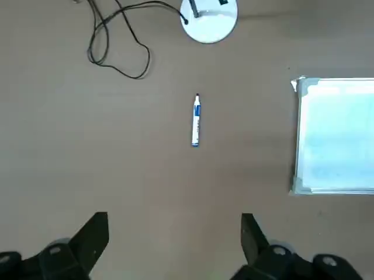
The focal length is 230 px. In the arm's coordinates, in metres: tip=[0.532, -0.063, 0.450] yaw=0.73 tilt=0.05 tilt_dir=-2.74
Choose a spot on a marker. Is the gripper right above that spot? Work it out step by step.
Marker: pixel (196, 120)
Going straight down, the gripper lands at: (195, 143)
Offset right in the image ≈ 0.002 m
Offset up in the image ≈ 0.061 m
Image right, in the arm's axes = (cos(yaw), sin(yaw)) = (cos(0.73), sin(0.73)) = (0.745, 0.667)
Image up, in the arm's axes = (-sin(yaw), cos(yaw)) = (-0.667, 0.745)
Move = offset right × image right + offset up × image up = 0.002 × (0.745, 0.667) + 0.061 × (-0.667, 0.745) = (-0.039, 0.047) m
New position = tip + move = (0.532, -0.063) + (-0.039, 0.047) = (0.493, -0.016) m
Length of the move = √((-0.039)² + 0.047²) = 0.061 m
Lined up (within 0.02 m)? 0.061 ≥ 0.02, so no
